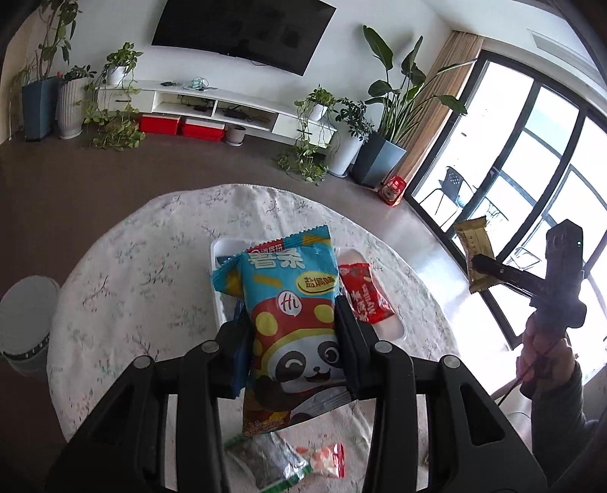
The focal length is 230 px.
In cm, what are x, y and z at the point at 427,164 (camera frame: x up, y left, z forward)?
(92.5, -153.3, 231.4)

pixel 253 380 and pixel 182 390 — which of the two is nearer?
pixel 182 390

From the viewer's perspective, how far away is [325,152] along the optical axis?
213.3 centimetres

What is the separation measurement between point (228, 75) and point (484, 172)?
8.785ft

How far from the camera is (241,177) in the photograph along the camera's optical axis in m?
1.505

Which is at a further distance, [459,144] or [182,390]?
[459,144]

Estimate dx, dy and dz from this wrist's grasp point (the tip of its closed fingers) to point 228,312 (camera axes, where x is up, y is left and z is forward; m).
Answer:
(-0.047, 0.080, 0.128)

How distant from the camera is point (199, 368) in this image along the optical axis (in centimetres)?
6.4

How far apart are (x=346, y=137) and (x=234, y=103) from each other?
1.010m

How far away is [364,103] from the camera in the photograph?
1953 millimetres

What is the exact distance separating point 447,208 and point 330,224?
2404 mm

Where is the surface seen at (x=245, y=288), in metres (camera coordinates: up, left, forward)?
(-0.021, 0.023, 0.102)

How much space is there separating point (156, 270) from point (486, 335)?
2121mm

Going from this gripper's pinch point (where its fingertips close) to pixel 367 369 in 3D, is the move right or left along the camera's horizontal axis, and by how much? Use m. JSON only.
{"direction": "right", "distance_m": 0.026}

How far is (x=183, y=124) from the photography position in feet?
5.254

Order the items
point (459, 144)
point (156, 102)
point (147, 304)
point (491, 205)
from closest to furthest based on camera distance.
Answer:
point (147, 304)
point (156, 102)
point (491, 205)
point (459, 144)

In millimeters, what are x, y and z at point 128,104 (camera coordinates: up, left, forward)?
(1018, 1232, 1160)

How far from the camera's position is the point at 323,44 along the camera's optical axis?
4.884ft

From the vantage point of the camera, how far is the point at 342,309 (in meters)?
0.103

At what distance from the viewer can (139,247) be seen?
29.3 cm

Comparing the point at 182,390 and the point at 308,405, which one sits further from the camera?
the point at 308,405

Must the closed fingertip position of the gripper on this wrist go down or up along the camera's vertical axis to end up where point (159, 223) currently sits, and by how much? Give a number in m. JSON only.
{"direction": "up", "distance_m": 0.068}

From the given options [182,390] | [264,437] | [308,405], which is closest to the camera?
[182,390]

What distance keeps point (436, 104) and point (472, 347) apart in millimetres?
2321

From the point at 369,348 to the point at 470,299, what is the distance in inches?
85.33

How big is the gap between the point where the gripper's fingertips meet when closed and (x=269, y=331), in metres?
0.043

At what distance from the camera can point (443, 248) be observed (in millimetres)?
2070
